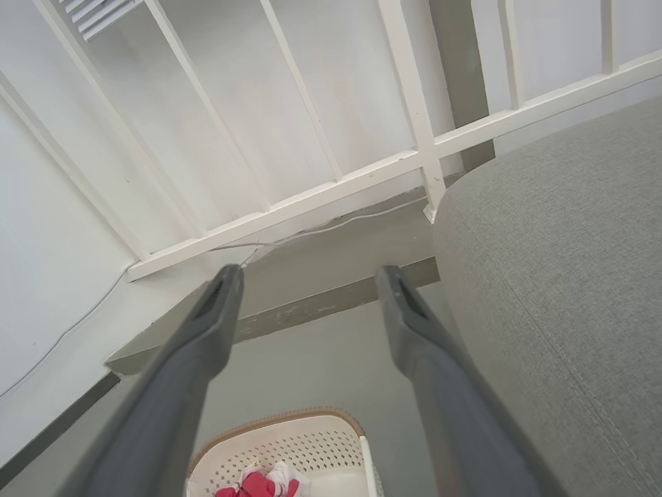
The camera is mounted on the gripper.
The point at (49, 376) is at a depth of 32.2 inches.
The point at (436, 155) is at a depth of 30.7 inches.
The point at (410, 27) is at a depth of 34.1 inches.
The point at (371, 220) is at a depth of 38.6 inches.
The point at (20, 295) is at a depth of 29.4 inches.
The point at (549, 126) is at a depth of 37.4 inches.
